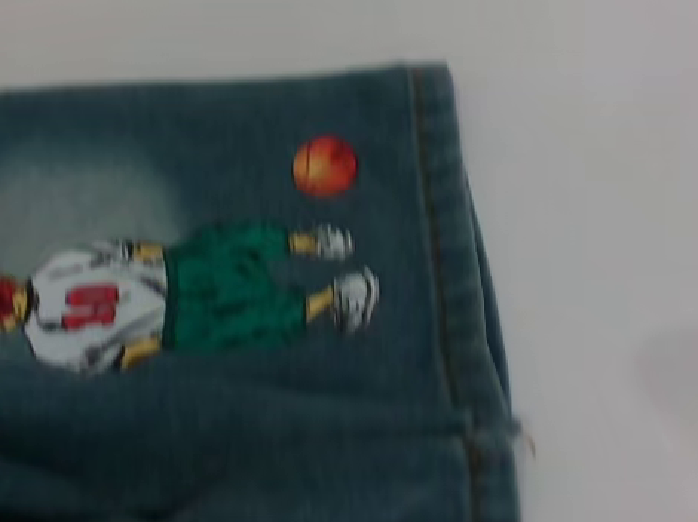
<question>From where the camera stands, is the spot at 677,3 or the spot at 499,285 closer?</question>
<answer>the spot at 499,285</answer>
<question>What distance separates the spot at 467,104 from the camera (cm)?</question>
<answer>37.6 cm</answer>
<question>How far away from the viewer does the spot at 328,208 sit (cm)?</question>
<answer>35.7 cm</answer>
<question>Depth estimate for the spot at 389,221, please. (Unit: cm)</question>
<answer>35.0 cm</answer>
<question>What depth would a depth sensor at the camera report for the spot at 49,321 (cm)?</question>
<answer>35.2 cm</answer>
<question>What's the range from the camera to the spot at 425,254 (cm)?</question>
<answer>34.0 cm</answer>
